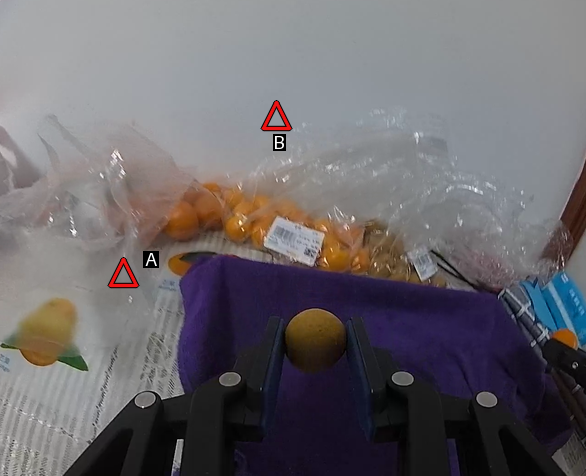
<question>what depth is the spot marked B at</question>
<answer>33.0 cm</answer>
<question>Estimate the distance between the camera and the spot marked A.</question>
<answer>22.3 cm</answer>
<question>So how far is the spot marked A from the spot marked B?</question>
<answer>25.0 cm</answer>
